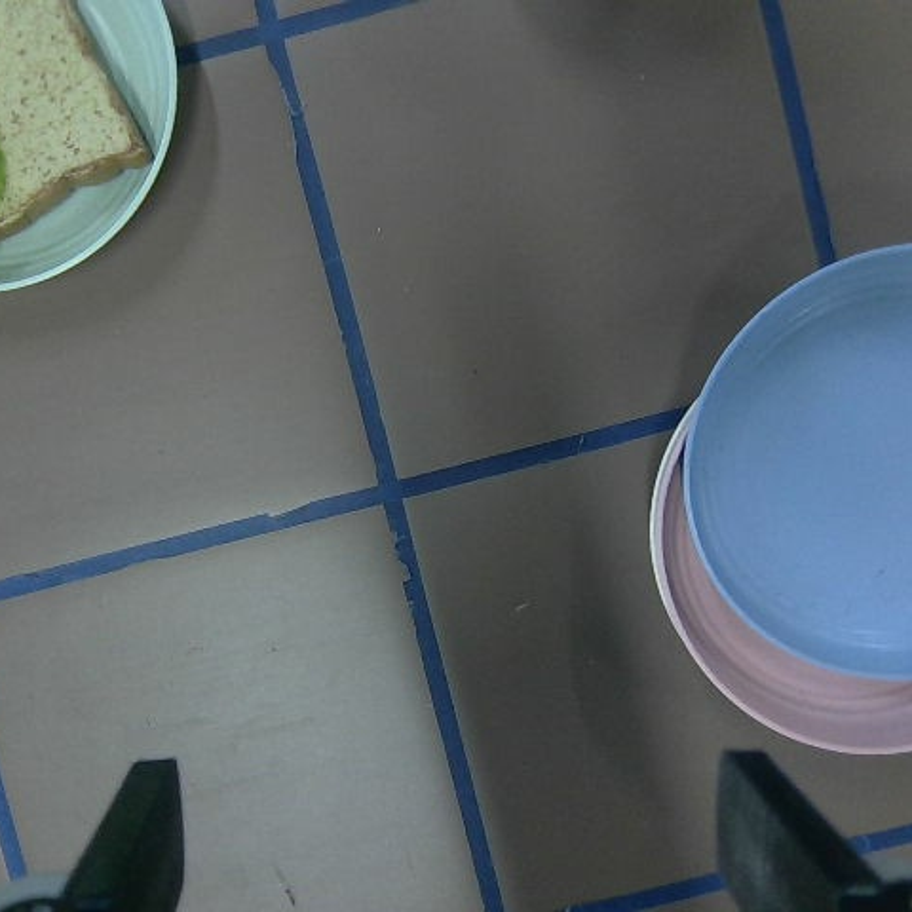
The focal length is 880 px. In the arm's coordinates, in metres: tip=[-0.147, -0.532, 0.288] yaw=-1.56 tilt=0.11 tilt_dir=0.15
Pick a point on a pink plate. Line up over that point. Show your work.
Pink plate: pixel (833, 711)
Where the gripper would land: (414, 570)
Offset right in the image ≈ 0.205 m
Offset up in the image ≈ -0.072 m
Image right, in the arm's axes = (cos(yaw), sin(yaw)) = (cos(-1.56), sin(-1.56)) = (0.011, -1.000)
Image up, in the arm's axes = (-sin(yaw), cos(yaw)) = (1.000, 0.011)
Move = offset right × image right + offset up × image up = 0.205 × (0.011, -1.000) + (-0.072) × (1.000, 0.011) = (-0.070, -0.206) m
New position = tip + move = (-0.147, -0.532) + (-0.070, -0.206) = (-0.217, -0.738) m
Length of the move = √((-0.070)² + (-0.206)²) = 0.218 m
Lined up already (within 0.02 m)? 0.218 ≥ 0.02, so no
